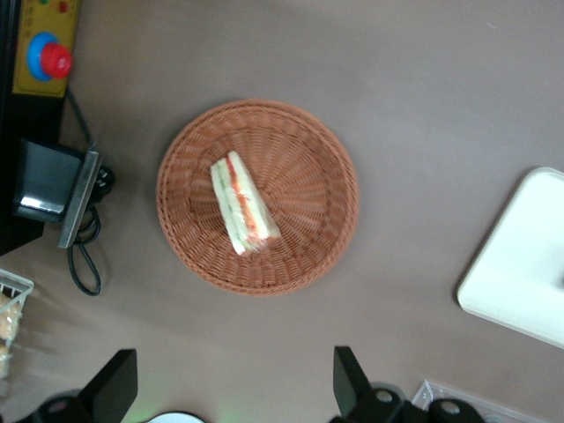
Checking: how far is the basket seen at (308, 220) from my camera right now in cm? Return JSON. Answer: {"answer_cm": 54.1}
Under 20cm from the camera, the sandwich seen at (244, 204)? Return JSON. Answer: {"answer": false}
Find the distance between the point at (381, 85) and the camera. Report lengths in cm. Return JSON. Answer: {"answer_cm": 50.2}
Tell me whether the point at (41, 38) is closer to the camera than the point at (430, 386). Return JSON. Answer: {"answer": true}
